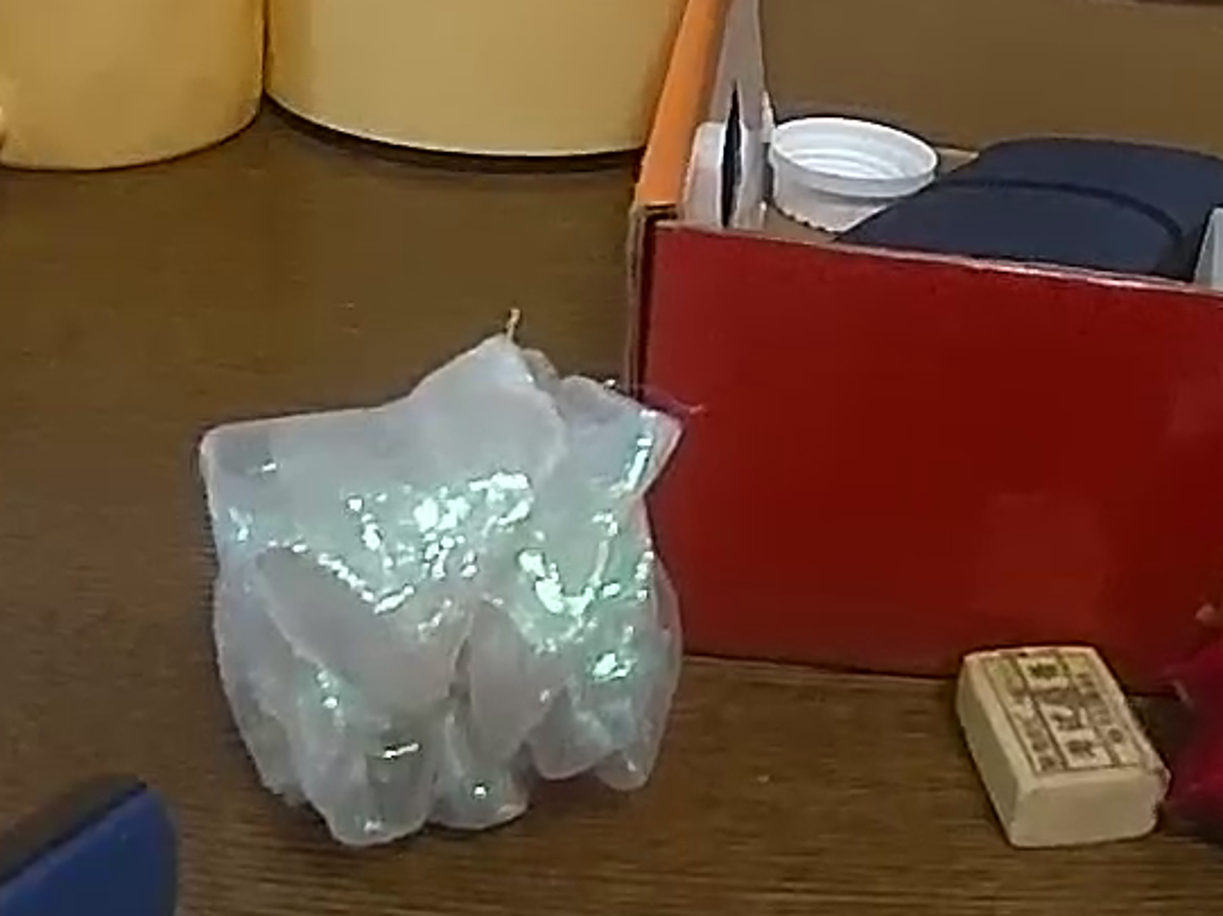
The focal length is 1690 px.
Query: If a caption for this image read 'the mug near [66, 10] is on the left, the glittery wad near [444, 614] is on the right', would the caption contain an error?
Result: no
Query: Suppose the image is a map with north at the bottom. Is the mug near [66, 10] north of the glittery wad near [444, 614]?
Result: no
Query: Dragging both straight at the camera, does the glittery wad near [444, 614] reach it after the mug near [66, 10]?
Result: no
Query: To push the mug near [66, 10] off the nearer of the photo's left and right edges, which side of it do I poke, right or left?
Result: right
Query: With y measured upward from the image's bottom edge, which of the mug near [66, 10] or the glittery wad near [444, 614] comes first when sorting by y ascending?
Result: the glittery wad
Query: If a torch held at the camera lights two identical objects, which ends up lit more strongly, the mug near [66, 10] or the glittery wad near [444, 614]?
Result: the glittery wad
